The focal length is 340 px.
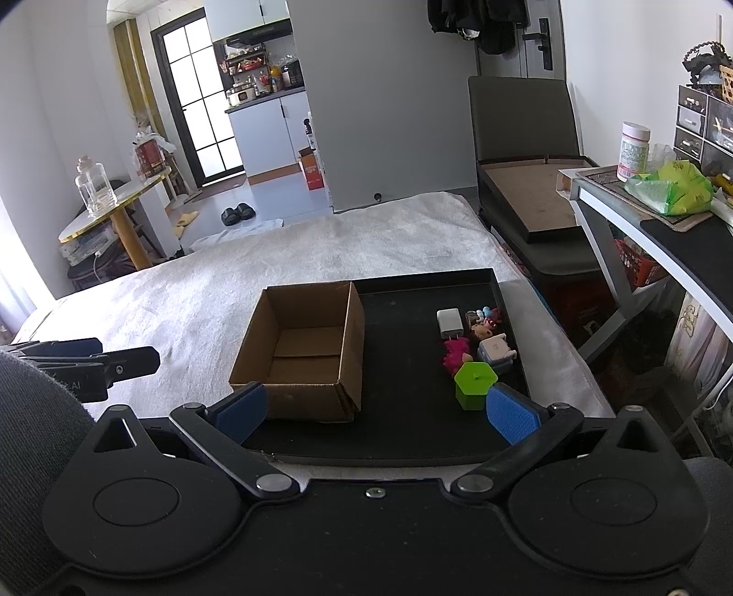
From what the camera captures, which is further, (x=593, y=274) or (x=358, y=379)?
(x=593, y=274)

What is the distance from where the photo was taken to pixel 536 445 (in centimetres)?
6.7

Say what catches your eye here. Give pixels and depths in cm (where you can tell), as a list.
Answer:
- pink toy (456, 353): 45.0 cm
- framed board (532, 193): 78.2 cm
- glass bottle (94, 188)
- black tray (403, 335): 52.2 cm
- cluttered desk (664, 216)
- white charger (450, 322): 50.4 cm

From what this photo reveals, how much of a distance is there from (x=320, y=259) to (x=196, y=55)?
299.9 cm

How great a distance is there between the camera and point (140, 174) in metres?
1.045

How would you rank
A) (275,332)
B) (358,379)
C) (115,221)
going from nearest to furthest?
(358,379) < (275,332) < (115,221)

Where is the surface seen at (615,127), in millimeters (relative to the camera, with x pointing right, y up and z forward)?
(655, 475, 676)

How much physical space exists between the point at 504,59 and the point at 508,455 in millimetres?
1564

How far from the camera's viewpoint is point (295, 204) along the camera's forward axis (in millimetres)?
2160

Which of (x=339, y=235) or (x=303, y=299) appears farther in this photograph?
(x=339, y=235)

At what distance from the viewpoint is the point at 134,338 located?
0.645 m

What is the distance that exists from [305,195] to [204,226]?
77.7cm

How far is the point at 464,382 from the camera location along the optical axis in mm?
393

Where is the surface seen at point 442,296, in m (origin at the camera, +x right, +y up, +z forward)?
(0.112, 0.007, 0.572)

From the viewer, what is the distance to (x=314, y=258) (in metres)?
0.757

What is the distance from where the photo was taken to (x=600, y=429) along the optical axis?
0.071 m

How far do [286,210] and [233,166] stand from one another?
1373 millimetres

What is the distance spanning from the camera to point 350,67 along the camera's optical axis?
132.8 centimetres
